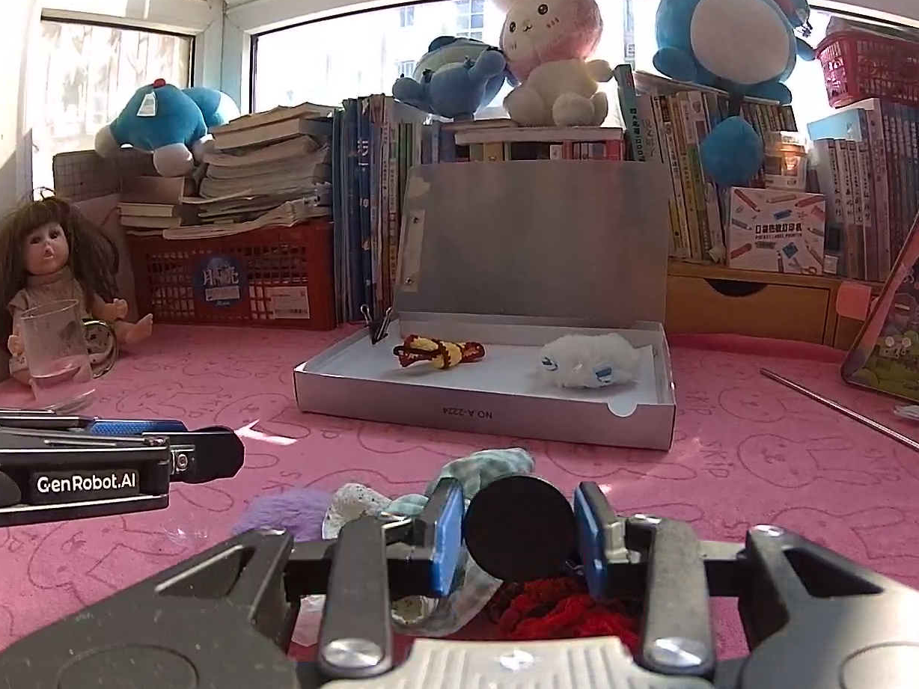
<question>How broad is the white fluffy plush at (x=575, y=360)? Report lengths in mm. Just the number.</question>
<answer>47</answer>
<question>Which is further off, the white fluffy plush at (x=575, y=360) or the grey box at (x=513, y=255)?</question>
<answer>grey box</answer>
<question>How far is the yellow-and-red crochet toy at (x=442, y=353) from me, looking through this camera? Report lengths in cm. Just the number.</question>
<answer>53.3</answer>
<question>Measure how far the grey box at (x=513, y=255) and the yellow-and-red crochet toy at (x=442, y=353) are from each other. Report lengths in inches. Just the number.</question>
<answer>6.5</answer>
